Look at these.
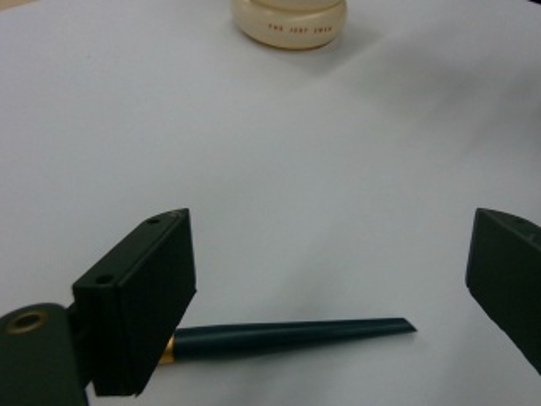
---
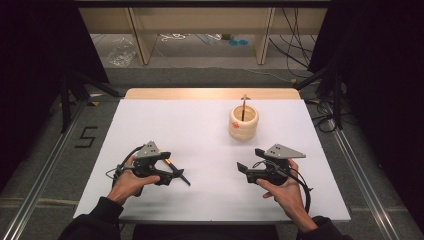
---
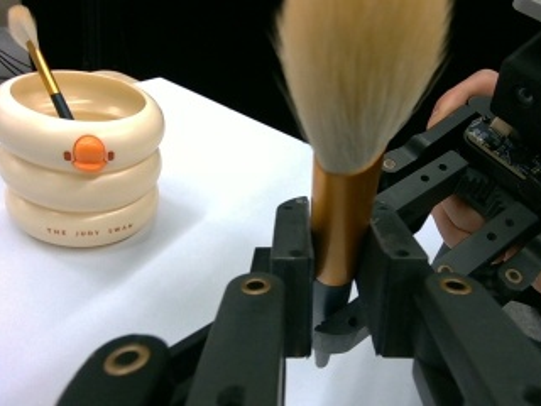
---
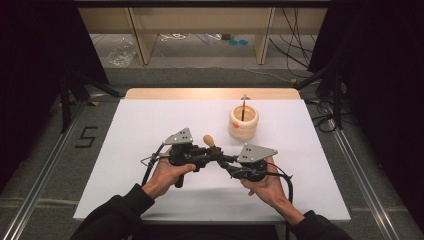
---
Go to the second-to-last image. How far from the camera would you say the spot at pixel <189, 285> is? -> 27.2 cm
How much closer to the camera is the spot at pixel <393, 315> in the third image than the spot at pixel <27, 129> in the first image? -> 16.2 cm
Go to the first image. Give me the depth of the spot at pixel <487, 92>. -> 29.4 cm
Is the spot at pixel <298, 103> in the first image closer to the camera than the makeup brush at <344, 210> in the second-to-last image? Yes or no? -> no
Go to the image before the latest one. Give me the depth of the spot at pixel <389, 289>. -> 7.0 cm
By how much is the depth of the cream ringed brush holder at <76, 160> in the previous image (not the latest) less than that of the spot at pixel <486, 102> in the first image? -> 6.2 cm
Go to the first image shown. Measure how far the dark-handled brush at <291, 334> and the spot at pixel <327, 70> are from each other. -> 22.2 cm
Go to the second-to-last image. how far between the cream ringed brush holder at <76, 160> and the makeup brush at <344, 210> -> 19.5 cm
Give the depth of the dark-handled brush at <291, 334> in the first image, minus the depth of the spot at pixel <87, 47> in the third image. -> -113.0 cm
